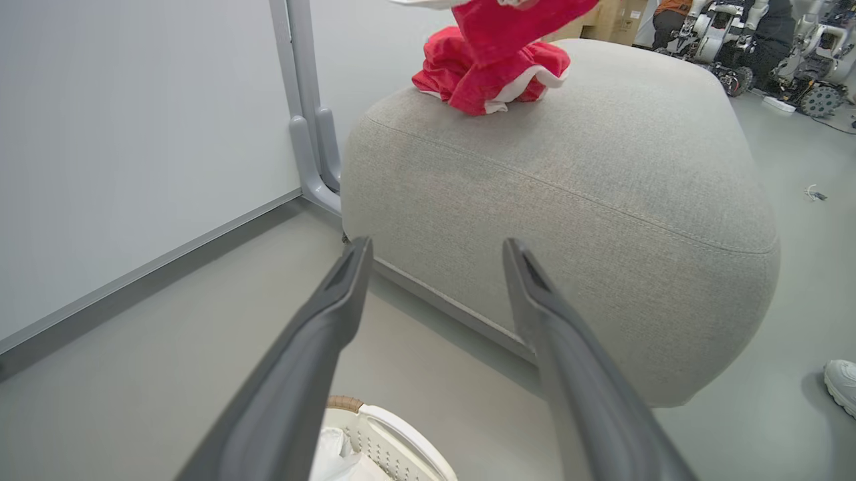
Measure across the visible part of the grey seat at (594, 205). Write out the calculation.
Real size ≈ 49.5 cm
Edges: (363, 117), (777, 275)
Size in pixels = √((777 - 363)² + (275 - 117)²) = 443 px
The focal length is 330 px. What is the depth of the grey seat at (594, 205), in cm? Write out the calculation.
Depth = focal length · real size / size in pixels = 330 · 49.5 / 443 = 36.9 cm
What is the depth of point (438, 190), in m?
0.394
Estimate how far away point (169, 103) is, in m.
0.461
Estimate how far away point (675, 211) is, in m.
0.309
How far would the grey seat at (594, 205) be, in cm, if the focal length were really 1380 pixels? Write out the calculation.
Depth = focal length · real size / size in pixels = 1380 · 49.5 / 443 = 154.2 cm
